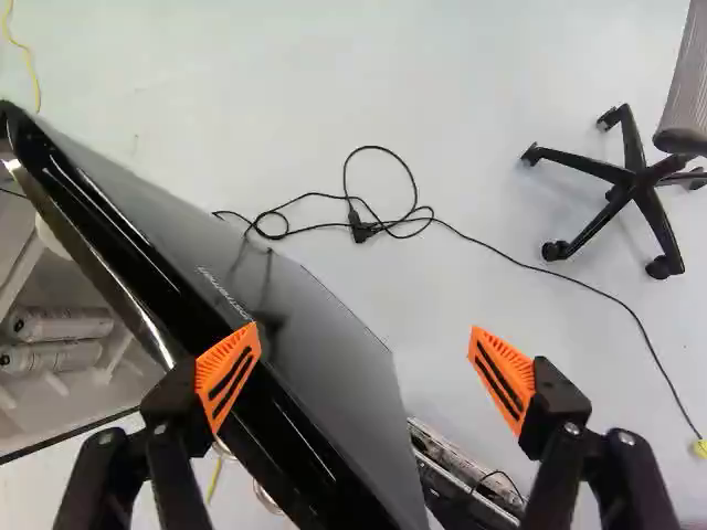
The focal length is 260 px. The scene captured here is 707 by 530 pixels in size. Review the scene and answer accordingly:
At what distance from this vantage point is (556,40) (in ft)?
3.46

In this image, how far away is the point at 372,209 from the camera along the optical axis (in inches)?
39.98

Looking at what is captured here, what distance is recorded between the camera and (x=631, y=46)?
1.03 metres

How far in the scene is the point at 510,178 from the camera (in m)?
1.00

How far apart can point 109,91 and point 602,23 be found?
2.20 metres

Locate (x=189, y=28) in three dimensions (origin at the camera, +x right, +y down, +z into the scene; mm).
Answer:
(-816, -1156, 1189)

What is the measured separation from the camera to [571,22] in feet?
3.48

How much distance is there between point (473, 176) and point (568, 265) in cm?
47.1

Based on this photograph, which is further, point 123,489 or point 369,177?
point 369,177

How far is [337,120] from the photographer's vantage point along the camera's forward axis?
3.528ft

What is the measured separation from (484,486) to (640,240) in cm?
99.9

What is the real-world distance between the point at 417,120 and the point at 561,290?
84.1 cm

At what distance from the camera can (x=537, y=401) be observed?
114 mm

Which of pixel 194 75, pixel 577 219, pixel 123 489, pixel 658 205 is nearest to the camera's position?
pixel 123 489

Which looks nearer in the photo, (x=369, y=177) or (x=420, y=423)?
(x=420, y=423)

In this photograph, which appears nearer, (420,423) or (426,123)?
(420,423)

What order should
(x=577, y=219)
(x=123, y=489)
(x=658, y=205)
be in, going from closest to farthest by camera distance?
(x=123, y=489), (x=658, y=205), (x=577, y=219)

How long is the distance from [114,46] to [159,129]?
1.897 feet

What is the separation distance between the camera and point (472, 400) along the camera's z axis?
35.24 inches

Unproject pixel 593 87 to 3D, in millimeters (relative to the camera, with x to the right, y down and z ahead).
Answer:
(912, -749, 1019)

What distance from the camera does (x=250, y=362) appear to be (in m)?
0.17

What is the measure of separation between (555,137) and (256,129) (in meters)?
1.19

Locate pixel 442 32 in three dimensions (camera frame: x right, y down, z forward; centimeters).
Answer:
(32.9, -102.7, 109.4)
